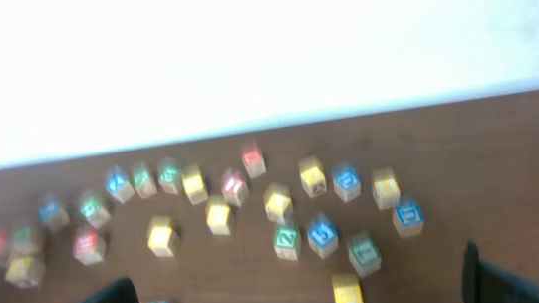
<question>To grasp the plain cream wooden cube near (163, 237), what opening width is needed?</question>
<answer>roughly 4 centimetres</answer>
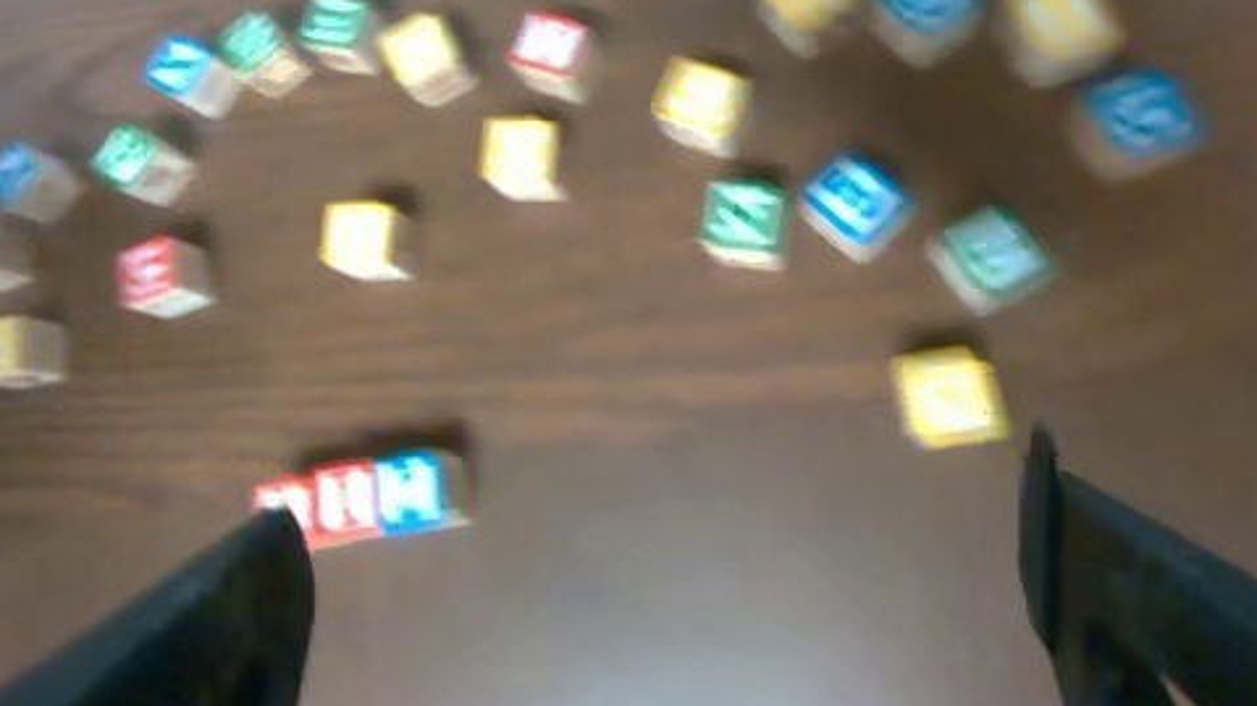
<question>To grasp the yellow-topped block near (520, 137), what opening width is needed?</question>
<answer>roughly 4 centimetres</answer>
